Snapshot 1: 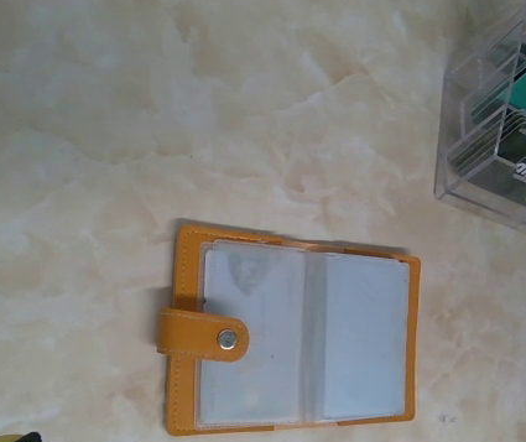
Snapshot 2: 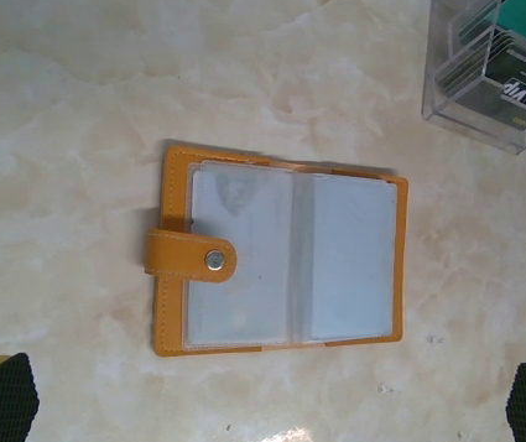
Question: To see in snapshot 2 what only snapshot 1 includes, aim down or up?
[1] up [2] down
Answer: 1

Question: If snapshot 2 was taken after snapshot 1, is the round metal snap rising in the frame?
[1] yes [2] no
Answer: 1

